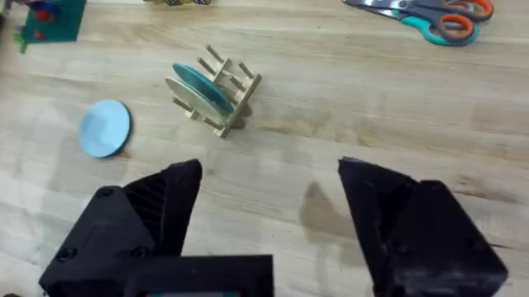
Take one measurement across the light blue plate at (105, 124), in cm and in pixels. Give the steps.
Physical size ≈ 11.5 cm
Edges: (96, 157), (113, 100)
Apparent size = √((113 − 96)² + (157 − 100)²) = 59 px
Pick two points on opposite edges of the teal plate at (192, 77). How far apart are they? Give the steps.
Physical size ≈ 10.4 cm
Edges: (174, 63), (232, 108)
Apparent size = √((232 − 174)² + (108 − 63)²) = 73 px
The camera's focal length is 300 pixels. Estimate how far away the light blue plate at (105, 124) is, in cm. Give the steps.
Distance = focal length × physical size ÷ apparent size = 300 × 11.5 ÷ 59 = 58.5 cm
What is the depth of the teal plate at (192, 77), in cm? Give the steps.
Distance = focal length × physical size ÷ apparent size = 300 × 10.4 ÷ 73 = 42.7 cm
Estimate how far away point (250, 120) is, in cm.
51.3
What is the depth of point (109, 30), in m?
0.640
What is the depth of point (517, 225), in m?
0.386
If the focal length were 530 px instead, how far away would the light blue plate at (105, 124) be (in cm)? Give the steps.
Distance = focal length × physical size ÷ apparent size = 530 × 11.5 ÷ 59 = 103.3 cm
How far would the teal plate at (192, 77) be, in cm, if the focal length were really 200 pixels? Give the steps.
Distance = focal length × physical size ÷ apparent size = 200 × 10.4 ÷ 73 = 28.5 cm
